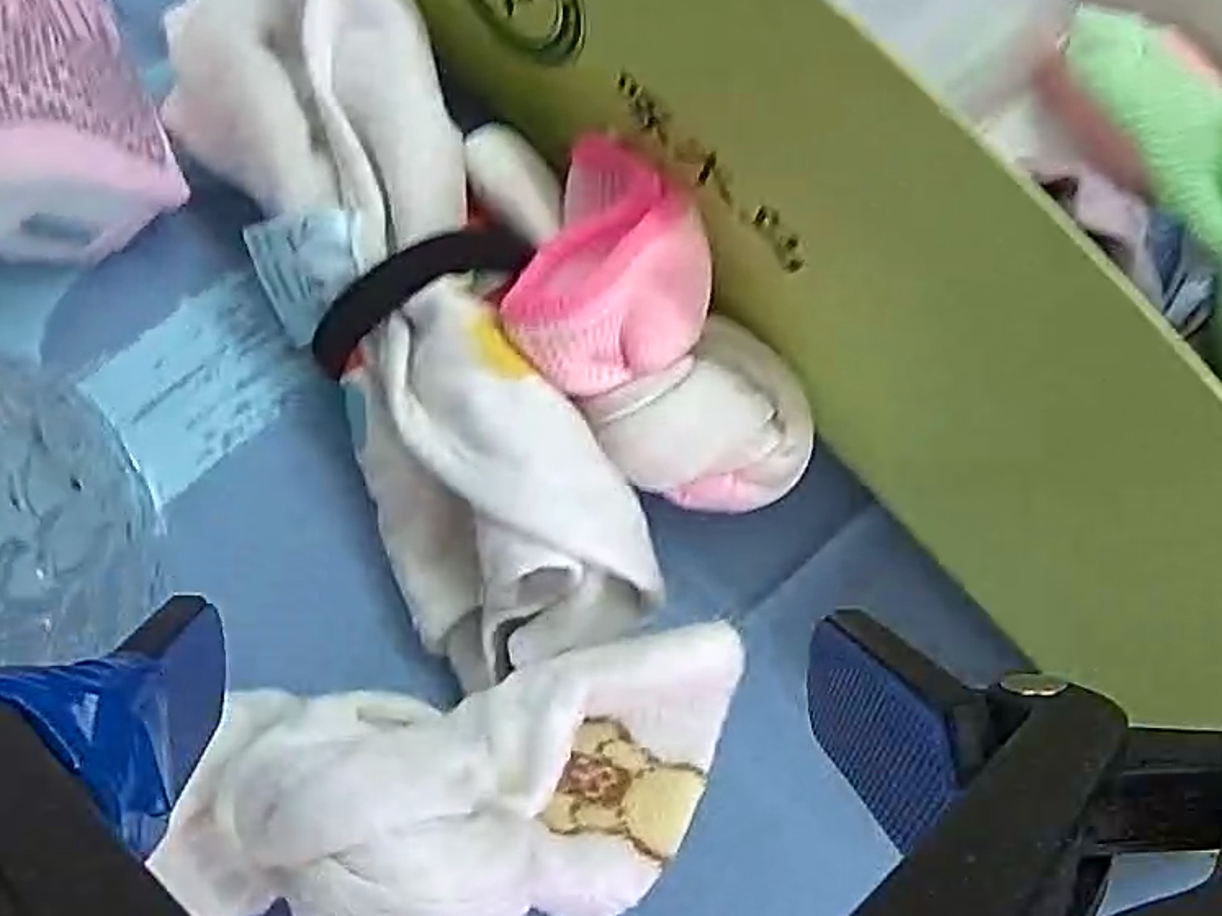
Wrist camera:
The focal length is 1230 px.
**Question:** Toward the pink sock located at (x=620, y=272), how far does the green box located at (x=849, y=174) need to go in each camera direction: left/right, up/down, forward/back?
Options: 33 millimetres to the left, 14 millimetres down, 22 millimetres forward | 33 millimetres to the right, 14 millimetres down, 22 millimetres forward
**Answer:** 33 millimetres to the left, 14 millimetres down, 22 millimetres forward

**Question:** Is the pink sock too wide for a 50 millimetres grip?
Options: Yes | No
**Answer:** No

